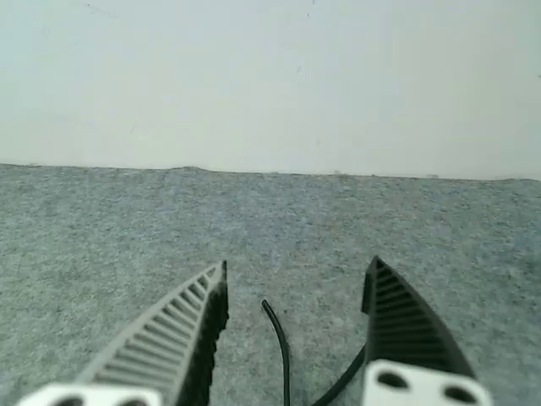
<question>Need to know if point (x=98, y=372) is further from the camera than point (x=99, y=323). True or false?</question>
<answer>False.</answer>
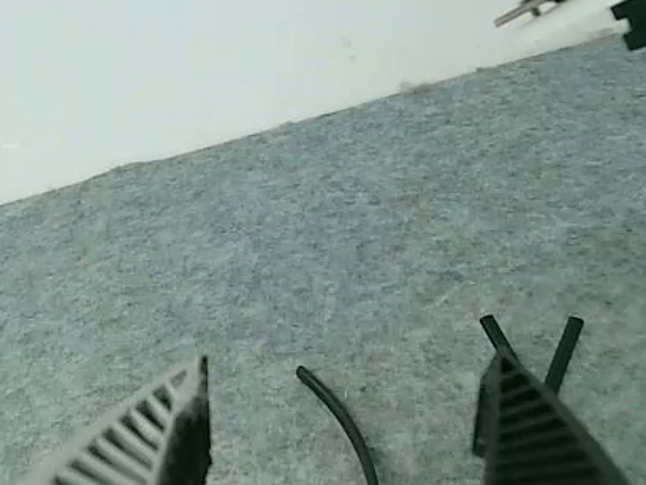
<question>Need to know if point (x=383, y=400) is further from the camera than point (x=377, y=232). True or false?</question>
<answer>False.</answer>
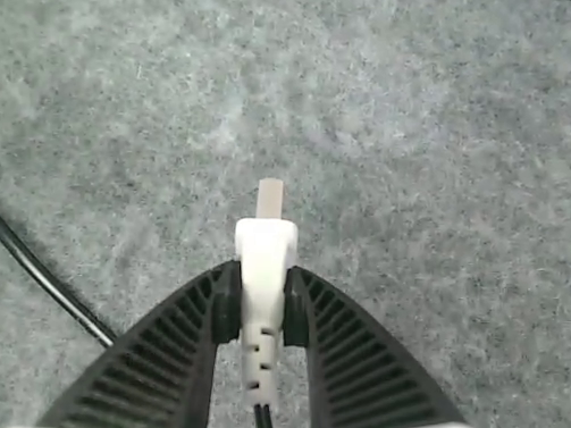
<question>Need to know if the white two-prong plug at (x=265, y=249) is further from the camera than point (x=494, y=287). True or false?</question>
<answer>False.</answer>
